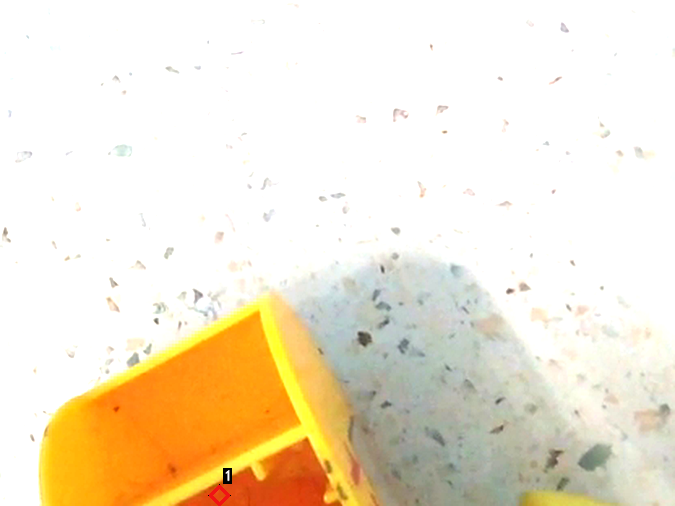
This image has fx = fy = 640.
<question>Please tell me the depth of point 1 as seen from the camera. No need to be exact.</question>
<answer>0.07 metres</answer>
